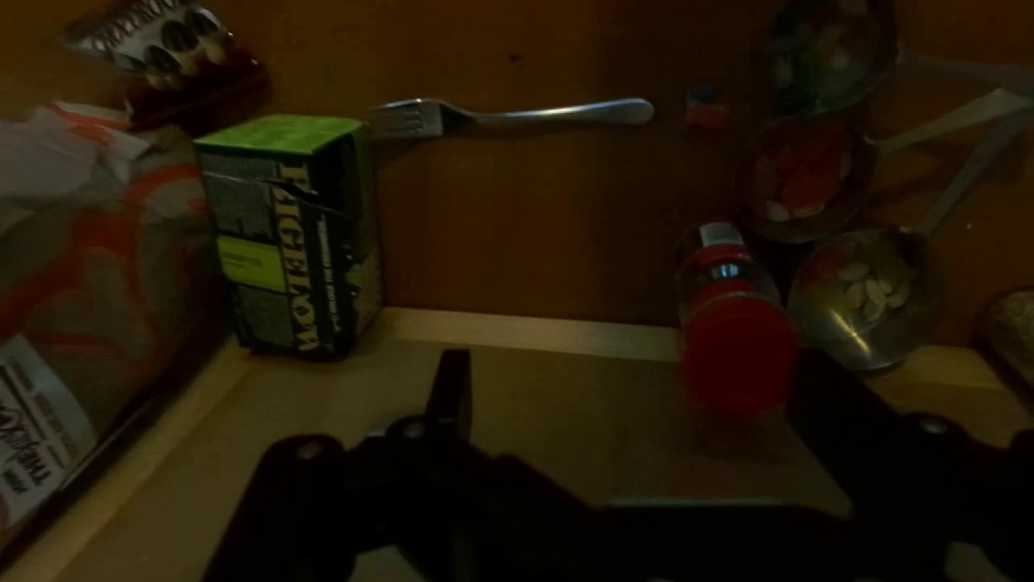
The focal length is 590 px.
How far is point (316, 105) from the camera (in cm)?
38.8
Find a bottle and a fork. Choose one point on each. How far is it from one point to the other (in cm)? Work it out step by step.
Bottle: pixel (739, 355), depth ≈ 25.6 cm
Fork: pixel (518, 115), depth ≈ 36.5 cm
Difference across the image ≈ 16.7 cm
Depth difference = 36.5 − 25.6 = 10.9 cm
Distance = √(difference across the image² + depth difference²) = √(16.7² + 10.9²) = 19.9 cm
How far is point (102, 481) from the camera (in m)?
0.31
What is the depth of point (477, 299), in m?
0.43
